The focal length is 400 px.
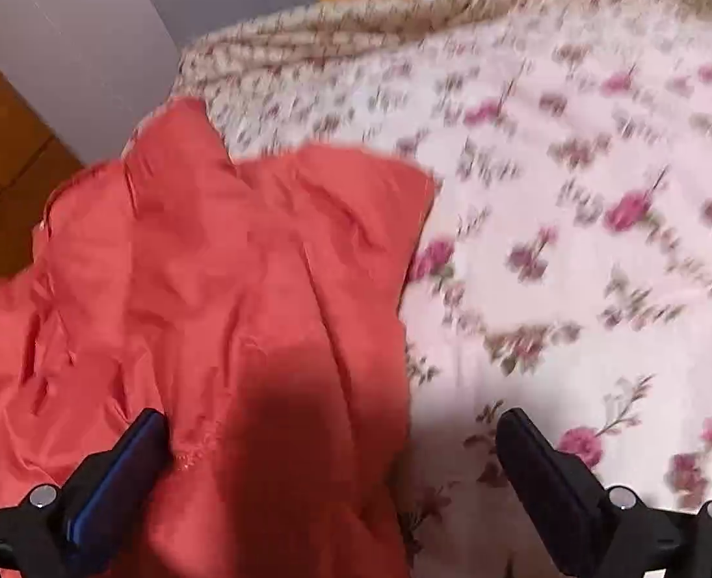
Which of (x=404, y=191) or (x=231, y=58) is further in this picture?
(x=231, y=58)

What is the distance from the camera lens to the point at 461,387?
14.8 cm

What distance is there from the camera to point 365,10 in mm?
670

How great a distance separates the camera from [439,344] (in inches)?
6.44

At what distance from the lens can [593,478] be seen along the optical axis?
7.2 centimetres

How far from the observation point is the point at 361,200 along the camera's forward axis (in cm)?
19.1

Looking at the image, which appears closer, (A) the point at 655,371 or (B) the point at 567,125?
(A) the point at 655,371

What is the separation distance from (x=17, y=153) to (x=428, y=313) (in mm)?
1768

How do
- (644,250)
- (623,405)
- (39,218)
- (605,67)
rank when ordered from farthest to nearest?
(39,218) > (605,67) > (644,250) > (623,405)

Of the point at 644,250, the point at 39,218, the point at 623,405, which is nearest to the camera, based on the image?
the point at 623,405

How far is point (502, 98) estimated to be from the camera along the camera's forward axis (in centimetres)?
24.2

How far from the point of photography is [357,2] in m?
0.67

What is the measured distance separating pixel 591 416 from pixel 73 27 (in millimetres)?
1712

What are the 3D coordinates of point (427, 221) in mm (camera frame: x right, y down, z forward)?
(38, -36, 208)

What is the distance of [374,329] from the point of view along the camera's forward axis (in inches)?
6.21

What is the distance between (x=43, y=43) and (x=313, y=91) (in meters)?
1.41

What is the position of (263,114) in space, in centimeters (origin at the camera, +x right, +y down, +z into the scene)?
(-13.5, -26.3, 54.7)

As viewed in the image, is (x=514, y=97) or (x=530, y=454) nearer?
(x=530, y=454)

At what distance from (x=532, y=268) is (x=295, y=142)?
0.23m

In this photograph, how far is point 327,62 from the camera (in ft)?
2.58

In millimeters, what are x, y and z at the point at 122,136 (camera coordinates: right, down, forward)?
(-962, -648, 1377)

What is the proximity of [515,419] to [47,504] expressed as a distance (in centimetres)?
11.5

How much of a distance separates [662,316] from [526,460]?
91 millimetres
